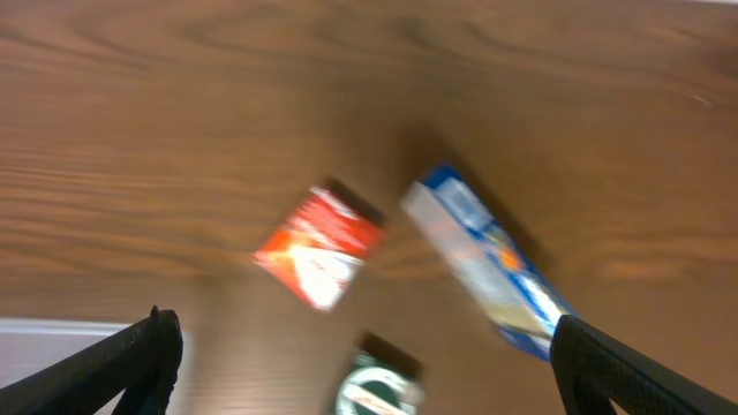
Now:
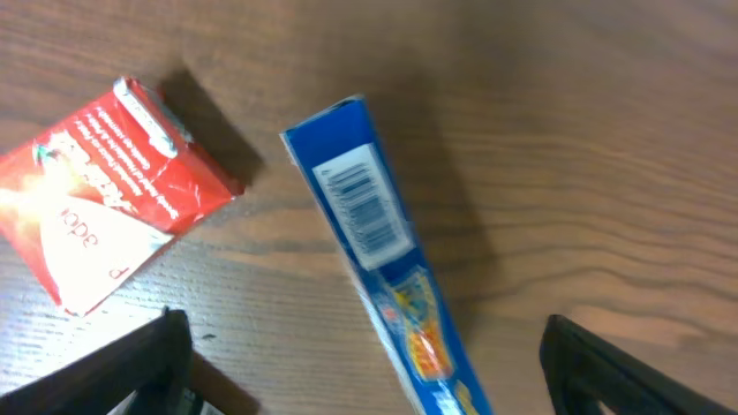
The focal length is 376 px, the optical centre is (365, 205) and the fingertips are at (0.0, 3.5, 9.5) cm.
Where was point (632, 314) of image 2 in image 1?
[642, 261]
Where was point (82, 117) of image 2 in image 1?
[303, 208]
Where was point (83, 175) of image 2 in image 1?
[314, 237]
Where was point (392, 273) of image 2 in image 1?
[483, 228]
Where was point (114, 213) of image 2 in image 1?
[334, 253]
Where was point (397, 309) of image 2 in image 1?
[491, 243]
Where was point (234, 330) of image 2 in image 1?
[393, 314]
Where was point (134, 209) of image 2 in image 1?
[343, 248]
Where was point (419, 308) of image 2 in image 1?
[501, 241]
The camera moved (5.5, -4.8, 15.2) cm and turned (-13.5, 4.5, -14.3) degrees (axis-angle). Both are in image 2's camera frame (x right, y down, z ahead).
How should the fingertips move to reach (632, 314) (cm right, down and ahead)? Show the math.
Match in image 1: (642, 261)
Lens distortion: small
With the camera's turn undone = (642, 261) rotated by (13.5, -4.5, 14.3) degrees = (583, 230)
Disparity in y = 230 - 314 = -84 px
Pixels from centre = 230 - 205 = 25 px
Depth = (focal length * move down - pixels from centre * move ahead) / disparity = (376 * (-4.8) - 25 * 15.2) / (-84) = (-1804.8 - 380) / (-84) = -2184.8 / (-84) = 26.0 cm
Right of the camera ~ 18.7 cm
Down from the camera ~ 7.6 cm
Offset = (right, down, depth) - fingertips = (18.7, 7.6, 26.0) - (0.0, 3.5, 9.5) = (18.7, 4.1, 16.5) cm
If I closed now, would that point be between the fingertips? no
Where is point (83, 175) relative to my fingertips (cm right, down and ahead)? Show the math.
Match in image 1: (314, 237)
Lens distortion: small
With the camera's turn undone = (314, 237) rotated by (13.5, -4.5, 14.3) degrees = (288, 131)
Disparity in x = 288 - 83 = 205 px
Pixels from centre = 288 - 365 = -77 px
Depth = (focal length * move right - pixels from centre * move ahead) / disparity = (376 * 5.5 - (-77) * 15.2) / 205 = (2068 - (-1170.4)) / 205 = 3238.4 / 205 = 15.8 cm
Right of the camera ~ -12.0 cm
Down from the camera ~ -1.3 cm
Offset = (right, down, depth) - fingertips = (-12.0, -1.3, 15.8) - (0.0, 3.5, 9.5) = (-12.0, -4.8, 6.3) cm
If I closed now, would that point be between the fingertips? no
